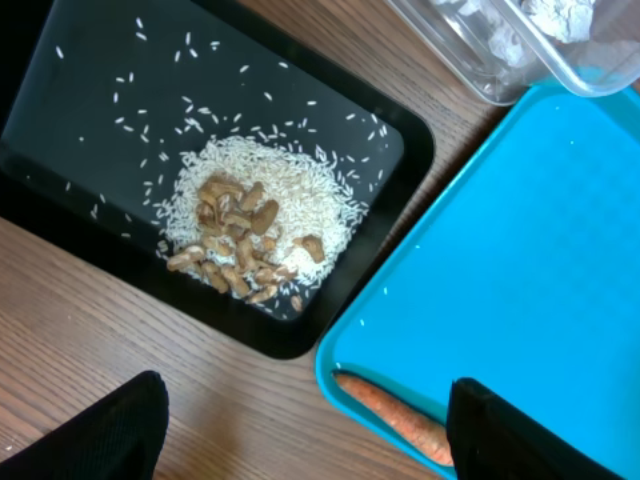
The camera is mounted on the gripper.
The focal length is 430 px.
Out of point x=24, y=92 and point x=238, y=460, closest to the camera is point x=24, y=92.
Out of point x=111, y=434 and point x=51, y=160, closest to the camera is point x=111, y=434.
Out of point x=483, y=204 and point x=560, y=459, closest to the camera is point x=560, y=459.
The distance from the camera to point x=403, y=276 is 33cm.
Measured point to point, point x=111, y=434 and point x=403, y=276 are 28cm apart.
